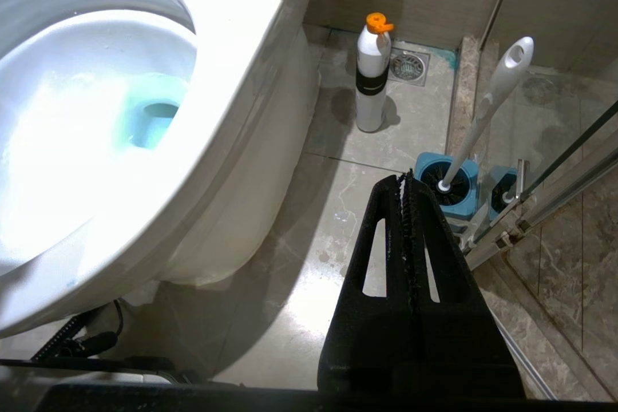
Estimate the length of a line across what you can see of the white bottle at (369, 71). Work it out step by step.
Real span ≈ 5.4 cm
Opposite edges: (356, 70), (386, 74)
Apparent span = √((386 − 356)² + (74 − 70)²) = 30 px
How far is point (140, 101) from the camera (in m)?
0.54
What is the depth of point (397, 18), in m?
0.85
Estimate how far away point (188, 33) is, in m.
0.46
